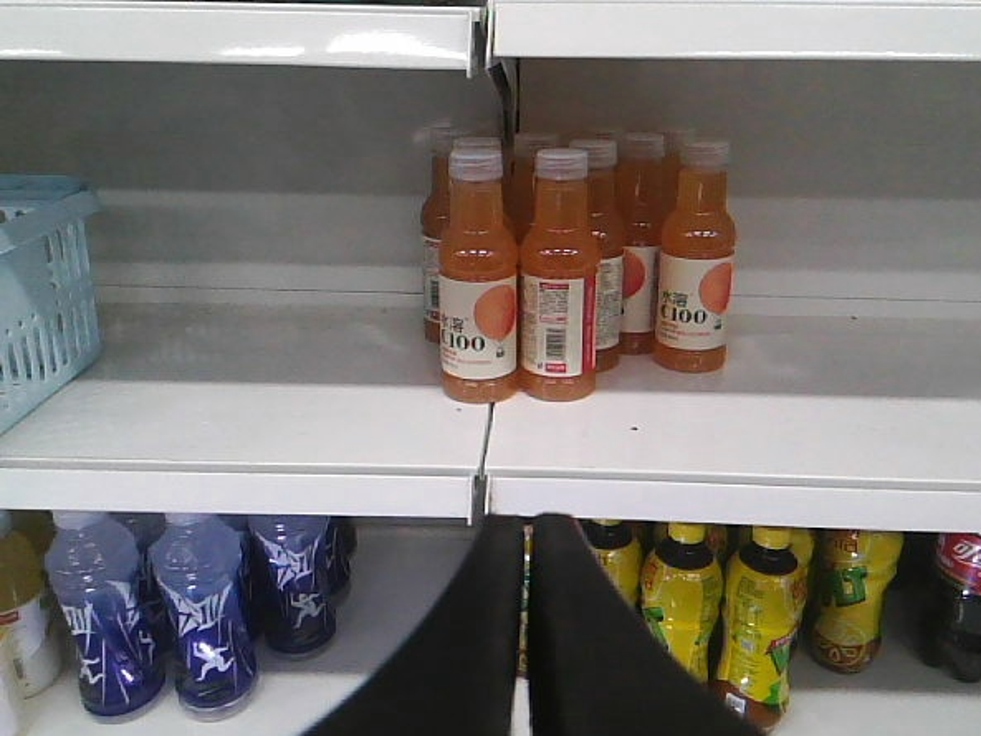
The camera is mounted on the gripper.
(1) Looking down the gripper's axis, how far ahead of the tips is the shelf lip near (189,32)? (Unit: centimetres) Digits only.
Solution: 38.6
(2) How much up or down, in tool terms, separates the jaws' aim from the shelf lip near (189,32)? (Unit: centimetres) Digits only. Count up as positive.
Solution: 8.1
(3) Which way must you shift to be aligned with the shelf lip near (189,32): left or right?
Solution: left
